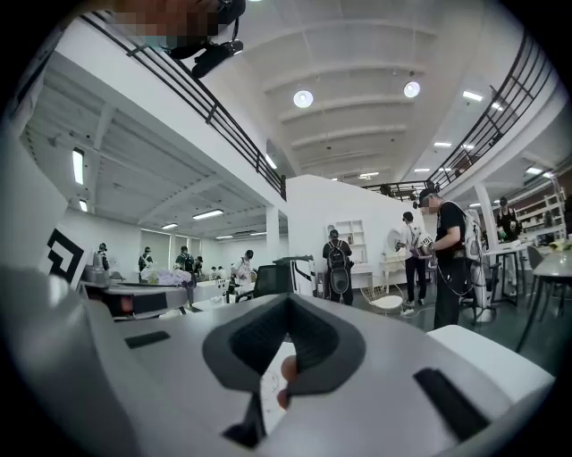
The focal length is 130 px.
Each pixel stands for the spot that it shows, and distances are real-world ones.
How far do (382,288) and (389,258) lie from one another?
81.2 centimetres

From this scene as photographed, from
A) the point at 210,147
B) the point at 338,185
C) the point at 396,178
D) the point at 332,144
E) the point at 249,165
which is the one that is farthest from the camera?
the point at 396,178

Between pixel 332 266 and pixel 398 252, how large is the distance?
6.907ft

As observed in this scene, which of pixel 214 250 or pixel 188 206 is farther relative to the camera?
pixel 214 250

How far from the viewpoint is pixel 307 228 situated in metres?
4.030

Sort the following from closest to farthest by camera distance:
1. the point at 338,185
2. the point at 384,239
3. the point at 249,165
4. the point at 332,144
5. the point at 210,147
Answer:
the point at 210,147 → the point at 249,165 → the point at 384,239 → the point at 338,185 → the point at 332,144

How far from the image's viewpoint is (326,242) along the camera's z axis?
3709 mm

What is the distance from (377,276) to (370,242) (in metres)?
0.928

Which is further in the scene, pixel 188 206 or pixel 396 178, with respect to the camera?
pixel 396 178

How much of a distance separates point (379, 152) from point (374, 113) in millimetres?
2519

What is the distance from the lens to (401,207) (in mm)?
3382

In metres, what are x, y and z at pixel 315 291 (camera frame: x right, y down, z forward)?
(0.638, 1.502, 2.980)

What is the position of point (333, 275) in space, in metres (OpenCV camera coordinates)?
(0.921, 0.957, 2.555)

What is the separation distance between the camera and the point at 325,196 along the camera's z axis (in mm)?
4034

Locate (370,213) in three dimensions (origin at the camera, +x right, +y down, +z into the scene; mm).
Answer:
(2368, -408, 3518)

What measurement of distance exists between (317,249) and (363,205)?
1860 millimetres

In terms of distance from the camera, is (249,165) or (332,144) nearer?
(249,165)

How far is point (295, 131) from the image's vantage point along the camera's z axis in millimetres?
5509

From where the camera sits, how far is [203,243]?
679.0 centimetres

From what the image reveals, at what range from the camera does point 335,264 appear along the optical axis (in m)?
2.589

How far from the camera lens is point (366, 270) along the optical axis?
310.6 centimetres

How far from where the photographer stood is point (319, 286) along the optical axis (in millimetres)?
3059

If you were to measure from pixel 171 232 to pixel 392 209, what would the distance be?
943.7 cm
